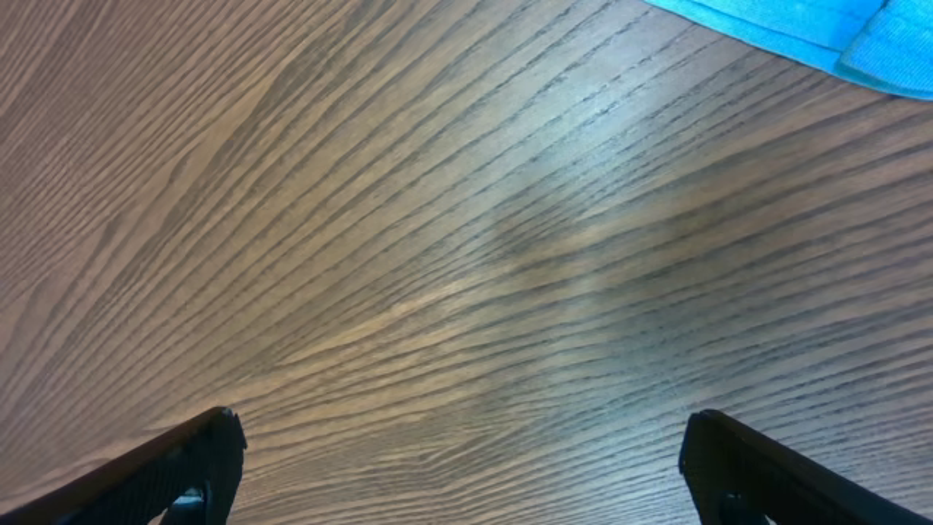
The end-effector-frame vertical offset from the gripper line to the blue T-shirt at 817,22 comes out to 7.8 centimetres up.
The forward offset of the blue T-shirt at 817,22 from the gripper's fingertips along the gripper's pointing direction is 8.8 centimetres.
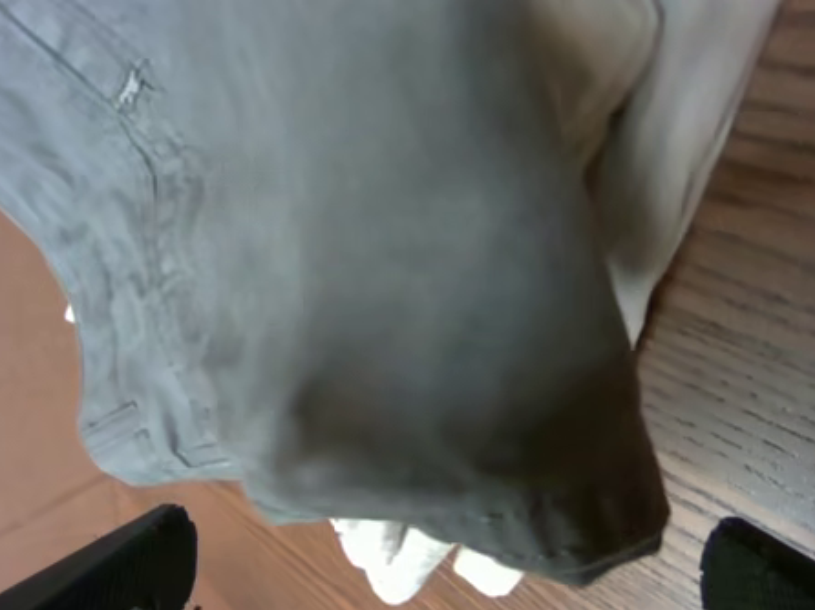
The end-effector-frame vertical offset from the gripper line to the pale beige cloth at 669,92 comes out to 6.3 centimetres up.
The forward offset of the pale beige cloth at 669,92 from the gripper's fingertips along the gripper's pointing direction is 6.0 centimetres.
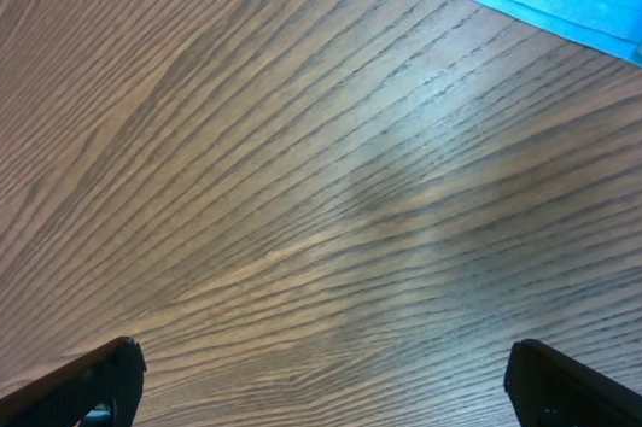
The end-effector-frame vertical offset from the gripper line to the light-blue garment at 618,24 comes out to 7.6 centimetres up.
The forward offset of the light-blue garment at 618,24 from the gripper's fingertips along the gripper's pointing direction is 8.8 centimetres.
